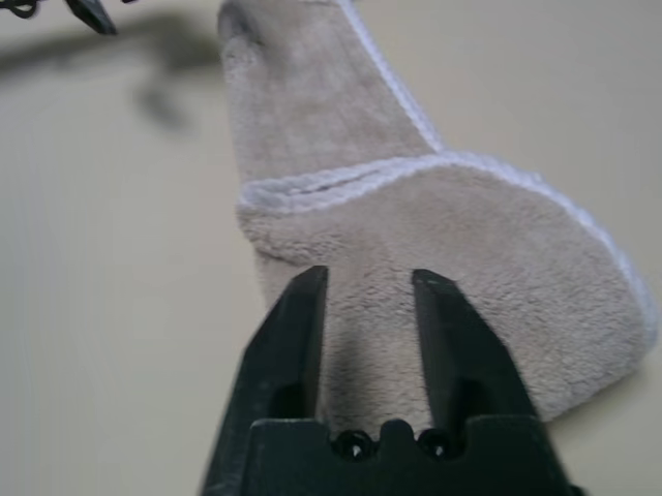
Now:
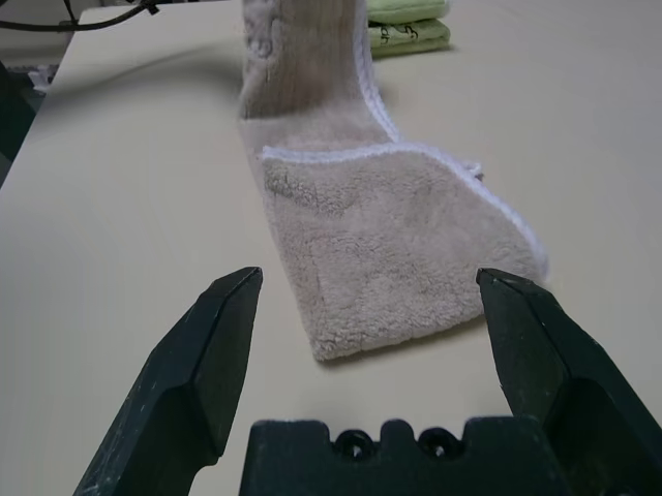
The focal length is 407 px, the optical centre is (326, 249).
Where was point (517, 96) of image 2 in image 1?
[500, 38]
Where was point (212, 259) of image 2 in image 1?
[127, 268]
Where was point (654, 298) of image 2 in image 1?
[653, 285]
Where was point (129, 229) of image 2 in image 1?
[29, 234]
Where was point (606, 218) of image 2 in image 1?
[599, 186]
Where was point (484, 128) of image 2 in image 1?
[460, 80]
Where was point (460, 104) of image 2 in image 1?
[433, 52]
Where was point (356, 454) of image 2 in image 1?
on the gripper
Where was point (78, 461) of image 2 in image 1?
out of view
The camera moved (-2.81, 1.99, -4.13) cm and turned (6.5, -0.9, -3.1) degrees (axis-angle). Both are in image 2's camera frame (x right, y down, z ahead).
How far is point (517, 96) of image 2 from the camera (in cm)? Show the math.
Match in image 1: (500, 38)
Lens distortion: small
Without the rotation = (500, 38) rotated by (-6.5, 0.9, 3.1) degrees = (508, 102)
Disparity in x = 508 − 517 = -9 px, too small to triangulate
Depth ≈ 40.8 cm
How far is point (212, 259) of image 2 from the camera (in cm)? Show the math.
Match in image 1: (127, 268)
Lens distortion: small
Without the rotation = (127, 268) rotated by (-6.5, 0.9, 3.1) degrees = (131, 304)
Disparity in x = 131 − 212 = -81 px
Pixels from centre = 131 − 326 = -195 px
Depth = (focal length × move right − pixels from centre × move ahead) / disparity = (407 × (-2.81) − (-195) × (-4.13)) / (-81) = (-1143.67 − 805.35) / (-81) = -1949.02 / (-81) = 24.1 cm
